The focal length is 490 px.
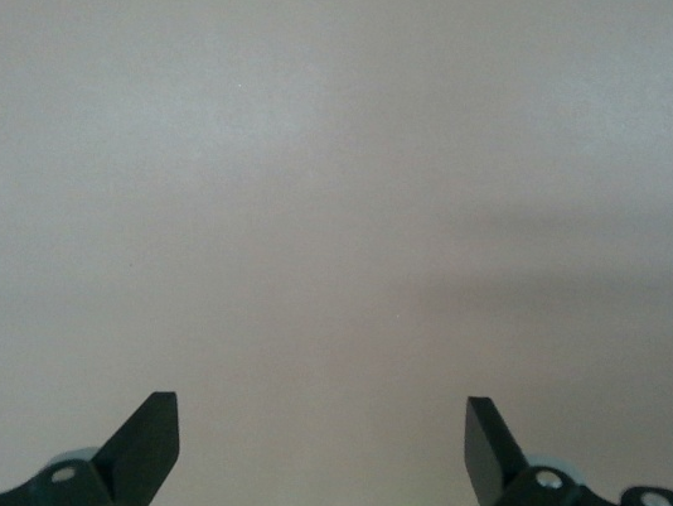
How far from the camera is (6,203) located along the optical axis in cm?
63.7

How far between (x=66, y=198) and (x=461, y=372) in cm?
55.4

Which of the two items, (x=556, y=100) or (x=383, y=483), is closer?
(x=556, y=100)

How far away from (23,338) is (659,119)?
855 millimetres

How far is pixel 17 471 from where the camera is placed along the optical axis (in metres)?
0.709

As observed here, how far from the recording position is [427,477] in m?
0.660

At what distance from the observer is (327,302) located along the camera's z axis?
62.7cm

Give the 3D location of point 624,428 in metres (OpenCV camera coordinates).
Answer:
(0.375, 0.228, 0.625)

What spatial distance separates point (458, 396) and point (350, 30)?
0.475m

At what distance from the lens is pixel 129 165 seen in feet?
2.019

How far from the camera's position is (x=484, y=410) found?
0.137 m

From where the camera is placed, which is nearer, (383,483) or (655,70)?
(655,70)

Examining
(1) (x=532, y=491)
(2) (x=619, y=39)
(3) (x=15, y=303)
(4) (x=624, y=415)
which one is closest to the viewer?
(1) (x=532, y=491)

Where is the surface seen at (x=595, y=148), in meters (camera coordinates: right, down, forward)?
(0.309, -0.125, 0.565)

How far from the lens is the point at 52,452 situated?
69.9 centimetres

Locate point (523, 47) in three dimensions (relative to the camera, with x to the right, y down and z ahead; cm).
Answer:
(21.8, -23.9, 55.1)

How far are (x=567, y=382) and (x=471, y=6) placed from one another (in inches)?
18.82

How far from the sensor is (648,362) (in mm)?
607

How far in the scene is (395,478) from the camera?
0.665 meters

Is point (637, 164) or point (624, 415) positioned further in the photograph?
point (624, 415)

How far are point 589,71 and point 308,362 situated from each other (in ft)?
1.621

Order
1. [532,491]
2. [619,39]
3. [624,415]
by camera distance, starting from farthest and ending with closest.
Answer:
1. [624,415]
2. [619,39]
3. [532,491]

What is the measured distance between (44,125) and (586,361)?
2.448 feet
